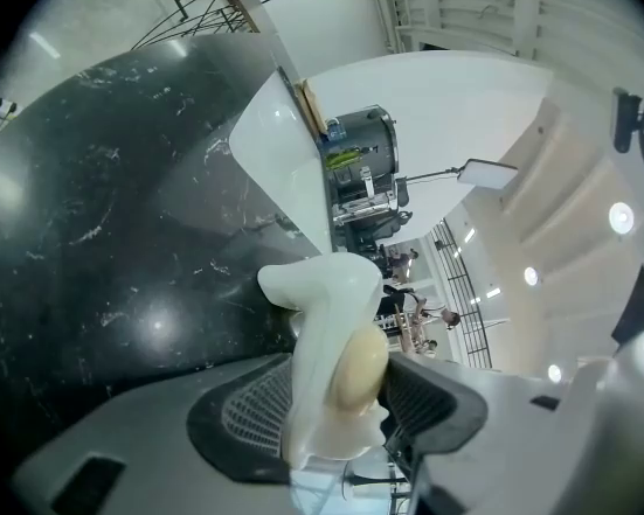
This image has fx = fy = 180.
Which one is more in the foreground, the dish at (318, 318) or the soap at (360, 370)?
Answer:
soap
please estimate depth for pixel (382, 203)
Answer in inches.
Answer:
18.5
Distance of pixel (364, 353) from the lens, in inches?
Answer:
3.5
